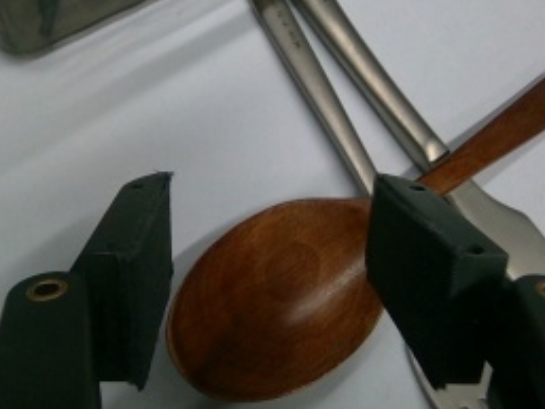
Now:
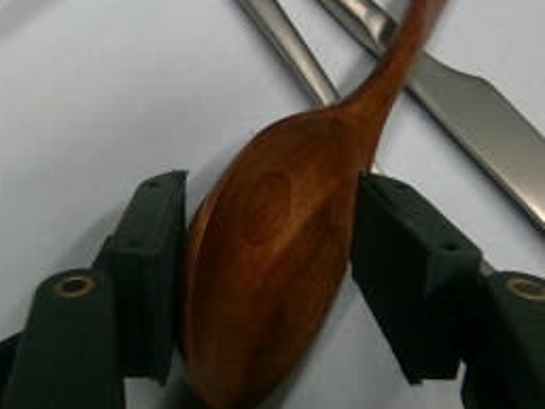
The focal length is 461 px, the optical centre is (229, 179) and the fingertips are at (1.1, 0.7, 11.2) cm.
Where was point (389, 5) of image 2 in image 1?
[451, 141]
